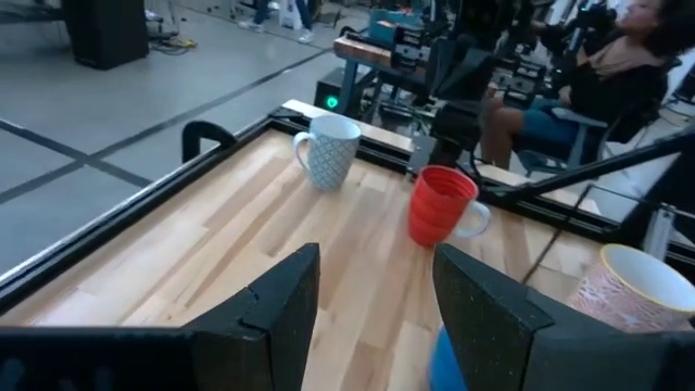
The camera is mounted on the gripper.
<question>Measure how far the coral-patterned mug at (633, 292) is from the gripper's fingertips. No need to be exact. Reply in plain English.</question>
<answer>336mm, roughly.</answer>
<question>Along the line the hand is pointing, how far ahead of the fingertips does the red mug at (430, 200) lie? No need to be exact. Reply in plain English.</question>
<answer>Still 359mm.</answer>
<question>Sideways move to line up with the red mug at (430, 200), please. No need to be exact. Reply in plain English.</question>
<answer>It comes to 100mm right.</answer>
